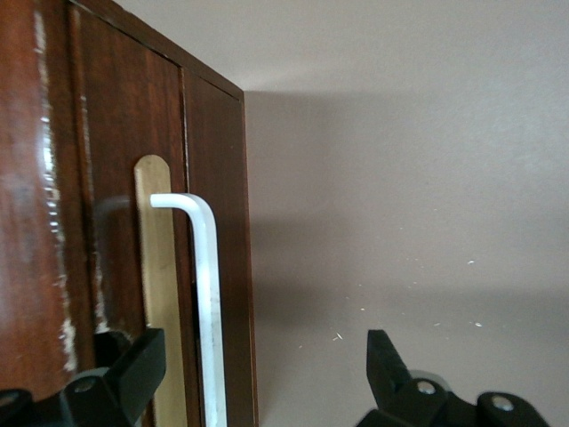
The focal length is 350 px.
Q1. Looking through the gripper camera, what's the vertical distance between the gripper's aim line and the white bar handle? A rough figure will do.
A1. up: 6 centimetres

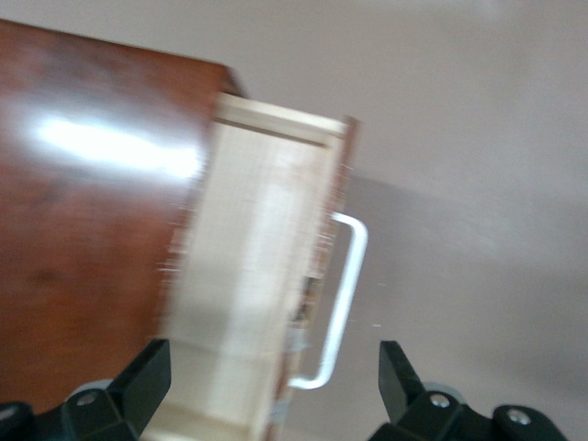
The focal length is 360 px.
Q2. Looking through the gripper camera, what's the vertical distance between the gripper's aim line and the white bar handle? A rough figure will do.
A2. up: 1 centimetre

